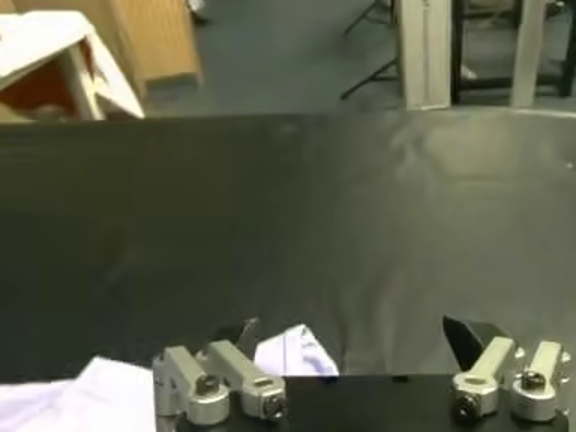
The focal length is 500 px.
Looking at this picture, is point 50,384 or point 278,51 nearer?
point 50,384

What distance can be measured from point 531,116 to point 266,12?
3.675 metres

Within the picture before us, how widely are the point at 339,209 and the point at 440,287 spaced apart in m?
0.120

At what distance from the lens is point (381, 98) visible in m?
2.360

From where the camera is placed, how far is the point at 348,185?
1.469ft

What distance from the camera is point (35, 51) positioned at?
1.050m

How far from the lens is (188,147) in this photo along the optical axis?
0.550 m

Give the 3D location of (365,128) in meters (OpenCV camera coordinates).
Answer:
(0.084, -0.094, 0.525)

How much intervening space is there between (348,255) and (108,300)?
0.182 m

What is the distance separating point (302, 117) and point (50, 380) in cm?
36.5

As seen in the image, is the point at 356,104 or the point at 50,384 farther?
the point at 356,104

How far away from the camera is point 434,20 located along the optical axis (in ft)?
3.679

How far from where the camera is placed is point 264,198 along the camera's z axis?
0.452m

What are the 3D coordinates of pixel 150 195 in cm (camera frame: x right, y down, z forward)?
(-13.1, -2.0, 48.7)

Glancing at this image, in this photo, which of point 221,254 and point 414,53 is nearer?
point 221,254

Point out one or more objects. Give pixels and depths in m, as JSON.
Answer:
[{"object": "shirt", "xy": [27, 425], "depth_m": 0.295}]

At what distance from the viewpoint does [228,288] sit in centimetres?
36.8

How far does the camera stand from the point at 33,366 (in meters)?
0.341
